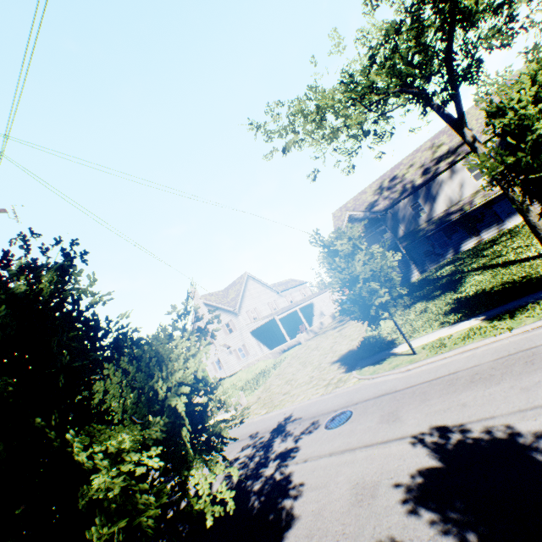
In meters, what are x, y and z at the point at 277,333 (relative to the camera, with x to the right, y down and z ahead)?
(0.88, 8.61, 37.47)

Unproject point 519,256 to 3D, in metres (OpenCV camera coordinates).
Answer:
(13.45, -0.80, 14.66)

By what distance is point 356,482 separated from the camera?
600 cm

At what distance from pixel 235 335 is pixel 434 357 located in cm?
2768

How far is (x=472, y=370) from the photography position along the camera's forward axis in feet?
25.5

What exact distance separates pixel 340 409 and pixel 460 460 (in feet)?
17.8

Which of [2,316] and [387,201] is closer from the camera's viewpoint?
[2,316]

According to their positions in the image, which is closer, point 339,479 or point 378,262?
point 339,479

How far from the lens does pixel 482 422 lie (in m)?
5.67

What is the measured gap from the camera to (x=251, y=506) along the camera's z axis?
23.9 feet

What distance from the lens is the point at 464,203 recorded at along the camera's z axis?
2269cm

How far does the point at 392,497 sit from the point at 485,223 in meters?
24.8

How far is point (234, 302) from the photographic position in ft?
115

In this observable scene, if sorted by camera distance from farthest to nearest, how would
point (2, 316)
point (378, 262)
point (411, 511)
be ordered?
point (378, 262), point (411, 511), point (2, 316)

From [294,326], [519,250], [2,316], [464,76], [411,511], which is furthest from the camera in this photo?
[294,326]

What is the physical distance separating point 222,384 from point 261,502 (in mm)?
5611

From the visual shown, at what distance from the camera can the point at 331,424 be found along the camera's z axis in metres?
9.32

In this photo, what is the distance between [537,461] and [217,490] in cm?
906

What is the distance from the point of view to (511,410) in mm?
5535

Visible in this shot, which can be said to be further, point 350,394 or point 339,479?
point 350,394

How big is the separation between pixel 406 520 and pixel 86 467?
5.02 metres

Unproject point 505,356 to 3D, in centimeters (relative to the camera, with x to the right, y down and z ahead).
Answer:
(653, 240, 755)

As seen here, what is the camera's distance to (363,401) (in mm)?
9664
